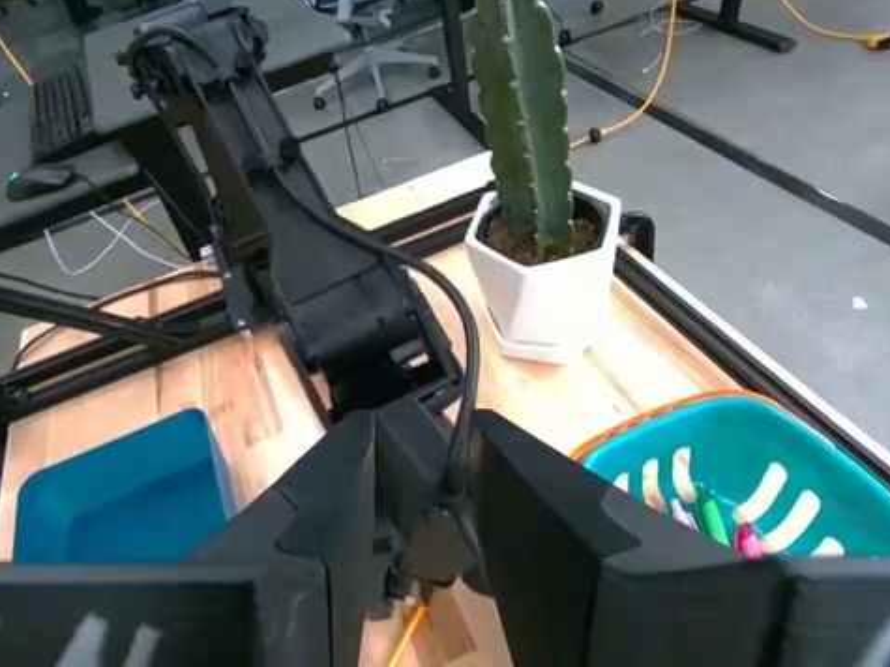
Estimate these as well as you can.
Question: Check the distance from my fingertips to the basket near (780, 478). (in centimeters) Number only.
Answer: 44.7

